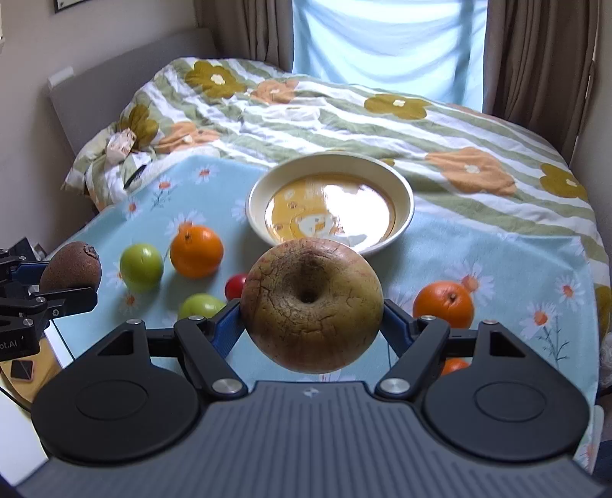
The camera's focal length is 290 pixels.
Q1. If this photo were rotated a quarter turn clockwise, would the brown kiwi end up above or below the wrinkled brown apple?
A1. above

Q2. Should a centred tool travel away from or towards the left side of the frame to grab the brown kiwi?
A2. towards

